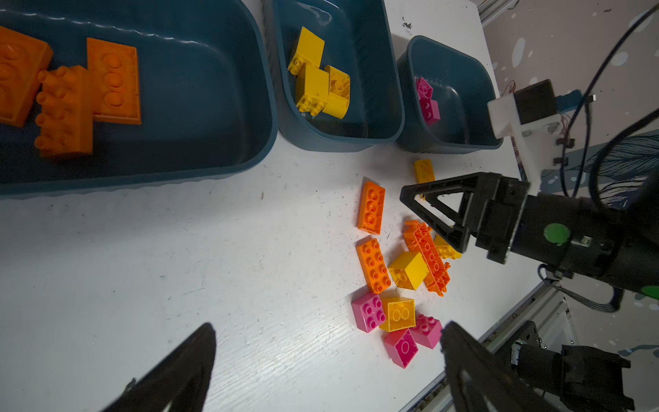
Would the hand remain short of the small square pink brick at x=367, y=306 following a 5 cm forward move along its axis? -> yes
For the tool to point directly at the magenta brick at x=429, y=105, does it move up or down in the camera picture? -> up
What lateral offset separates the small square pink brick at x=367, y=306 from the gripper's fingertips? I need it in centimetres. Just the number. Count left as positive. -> -4.9
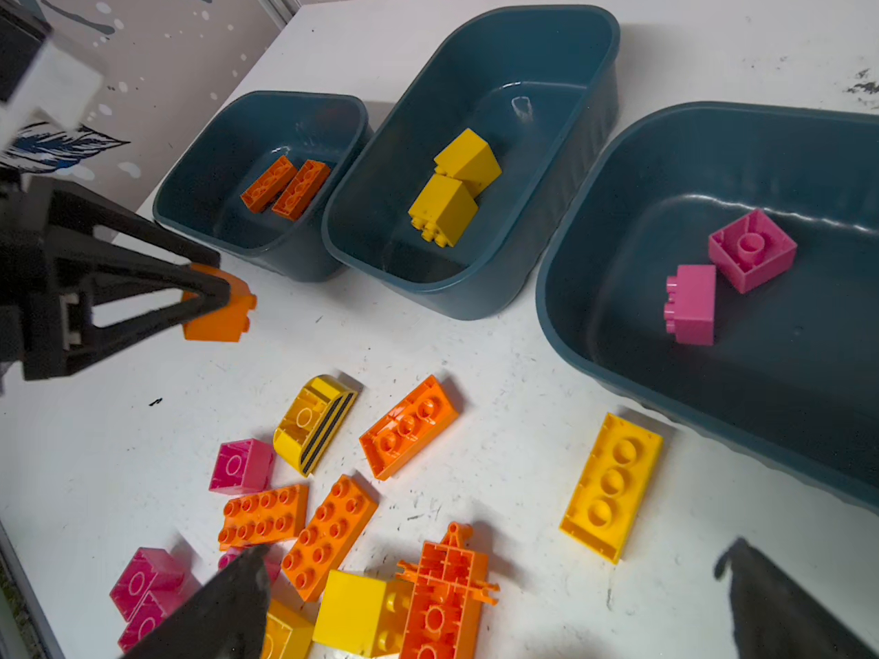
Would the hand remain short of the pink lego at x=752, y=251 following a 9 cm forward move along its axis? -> yes
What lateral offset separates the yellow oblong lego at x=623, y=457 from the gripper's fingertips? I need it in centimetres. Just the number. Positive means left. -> -6.8
